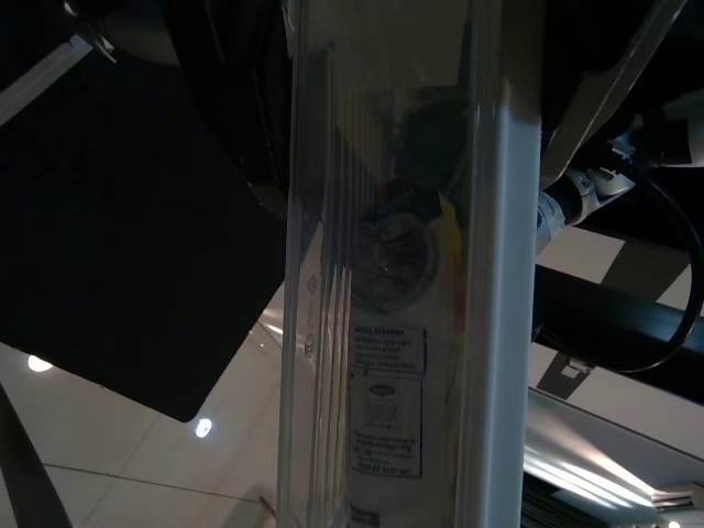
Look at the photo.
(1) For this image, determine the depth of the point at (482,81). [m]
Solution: 0.074
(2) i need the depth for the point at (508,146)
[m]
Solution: 0.074
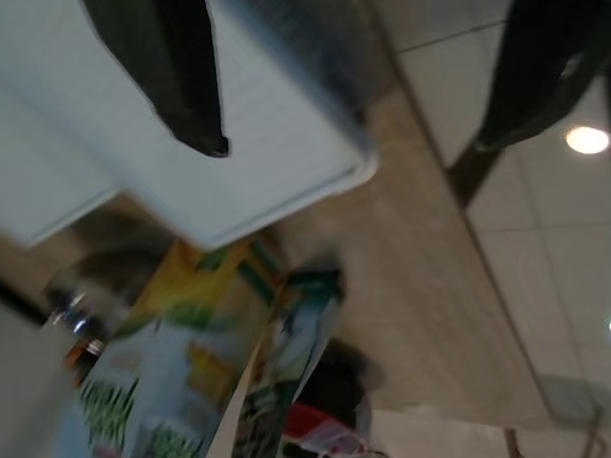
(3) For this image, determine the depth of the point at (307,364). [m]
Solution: 0.389
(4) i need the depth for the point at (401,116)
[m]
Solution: 0.279
